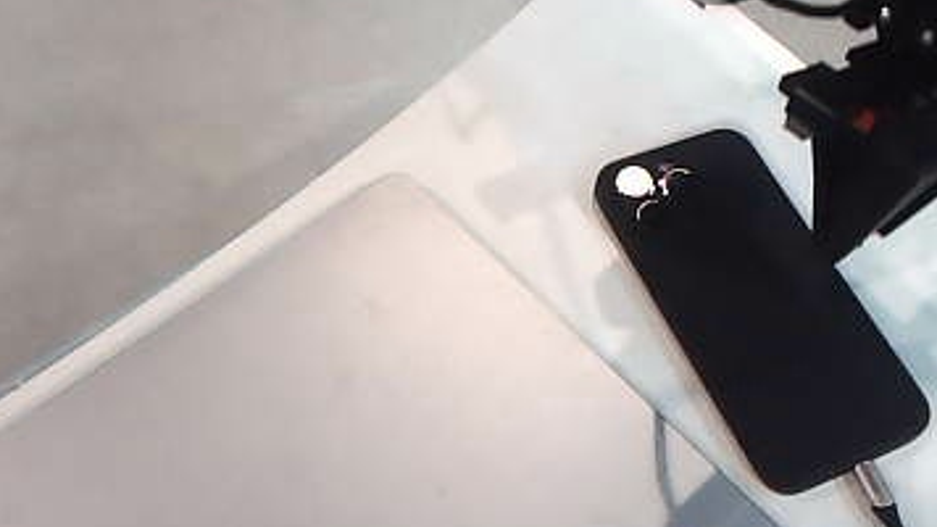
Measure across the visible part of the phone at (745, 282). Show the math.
True span ≈ 16.1 cm
Edge pixels: (662, 149), (857, 462)
Span in the image = √((857 - 662)² + (462 - 149)²) = 369 px
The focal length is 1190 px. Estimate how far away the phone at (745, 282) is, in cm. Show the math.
Distance from the camera = focal length · true span / span in the image = 1190 · 16.1 / 369 = 51.9 cm
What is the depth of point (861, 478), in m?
0.469
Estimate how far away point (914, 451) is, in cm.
48.2
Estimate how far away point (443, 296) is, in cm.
46.7
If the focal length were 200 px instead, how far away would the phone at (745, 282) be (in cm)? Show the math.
Distance from the camera = focal length · true span / span in the image = 200 · 16.1 / 369 = 8.7 cm
